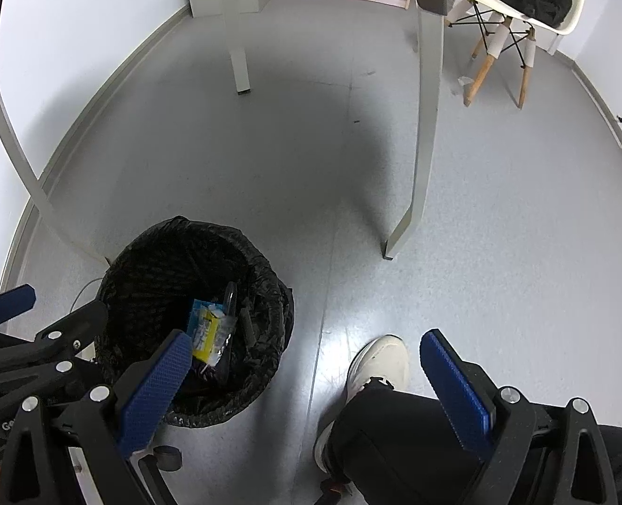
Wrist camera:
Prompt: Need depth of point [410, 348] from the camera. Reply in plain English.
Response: The photo places point [410, 348] at a depth of 21.6 inches.

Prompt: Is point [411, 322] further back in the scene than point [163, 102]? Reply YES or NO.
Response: NO

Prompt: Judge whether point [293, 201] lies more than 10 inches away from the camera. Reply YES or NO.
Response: YES

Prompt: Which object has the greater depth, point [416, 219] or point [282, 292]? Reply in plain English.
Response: Between point [416, 219] and point [282, 292], the one lying at greater depth is point [416, 219].

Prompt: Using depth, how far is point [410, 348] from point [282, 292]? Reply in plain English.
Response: Measured point to point, point [410, 348] and point [282, 292] are 13.6 inches apart.

